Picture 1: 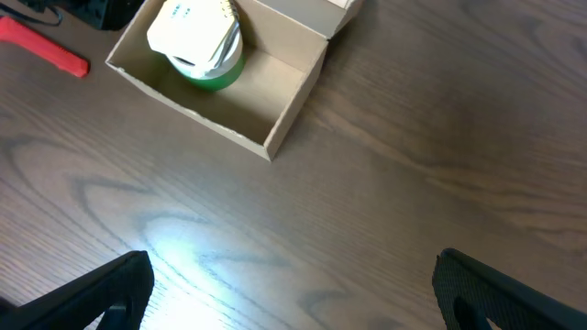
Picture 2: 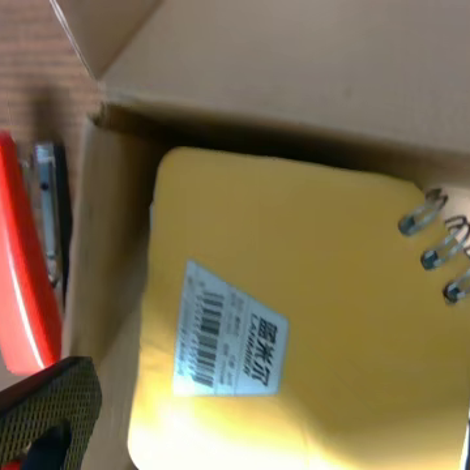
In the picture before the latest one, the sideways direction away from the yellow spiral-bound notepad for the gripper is right.
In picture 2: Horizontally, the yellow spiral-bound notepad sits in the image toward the right.
